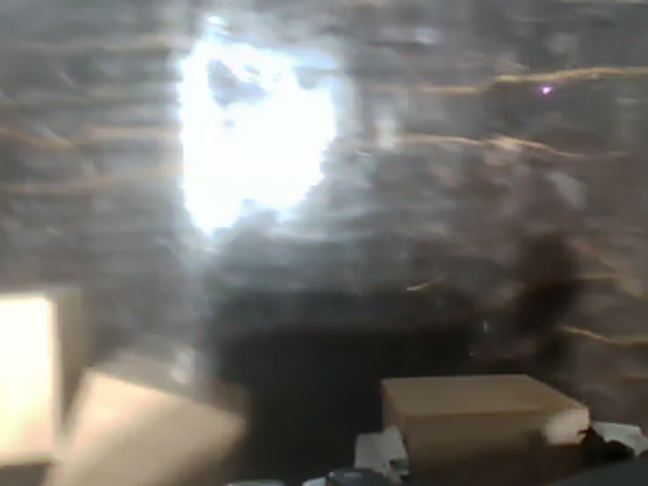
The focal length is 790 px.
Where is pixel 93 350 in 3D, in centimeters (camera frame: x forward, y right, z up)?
(29.0, -8.3, -3.9)

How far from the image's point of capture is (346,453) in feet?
0.982

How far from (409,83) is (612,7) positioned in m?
0.084

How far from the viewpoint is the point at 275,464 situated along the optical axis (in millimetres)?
297

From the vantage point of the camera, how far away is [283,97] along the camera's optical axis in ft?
0.960

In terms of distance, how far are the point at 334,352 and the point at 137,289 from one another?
7.6 cm

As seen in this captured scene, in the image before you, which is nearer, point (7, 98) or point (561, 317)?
point (7, 98)

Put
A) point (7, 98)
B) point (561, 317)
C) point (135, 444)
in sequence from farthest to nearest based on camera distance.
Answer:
point (561, 317), point (7, 98), point (135, 444)

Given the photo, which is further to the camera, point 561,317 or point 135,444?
point 561,317

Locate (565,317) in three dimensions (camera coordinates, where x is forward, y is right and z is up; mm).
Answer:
(305, 94, -29)

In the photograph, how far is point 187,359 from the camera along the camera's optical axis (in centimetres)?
29.3

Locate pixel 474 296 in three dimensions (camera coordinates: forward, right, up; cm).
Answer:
(30.2, 5.8, -2.1)

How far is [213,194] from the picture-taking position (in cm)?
29.2

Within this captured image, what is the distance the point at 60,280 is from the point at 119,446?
0.073 m

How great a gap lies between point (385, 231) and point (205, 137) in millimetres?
75

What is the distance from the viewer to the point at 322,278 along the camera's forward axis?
0.973 feet

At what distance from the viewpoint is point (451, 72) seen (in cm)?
29.8

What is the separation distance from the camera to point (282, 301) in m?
0.295

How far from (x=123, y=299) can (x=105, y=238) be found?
2.3 cm

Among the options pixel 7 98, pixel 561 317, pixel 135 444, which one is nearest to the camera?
pixel 135 444

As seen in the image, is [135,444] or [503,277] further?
[503,277]

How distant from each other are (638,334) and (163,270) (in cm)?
18.6

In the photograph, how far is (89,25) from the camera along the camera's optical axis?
0.286 m
